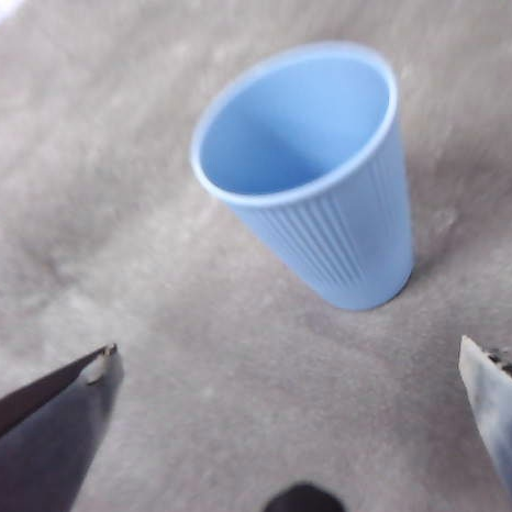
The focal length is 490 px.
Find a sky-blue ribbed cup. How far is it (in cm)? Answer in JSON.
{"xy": [296, 147], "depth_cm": 24.2}
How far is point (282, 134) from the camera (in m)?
0.23
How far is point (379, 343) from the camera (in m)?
0.24
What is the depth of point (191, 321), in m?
0.29
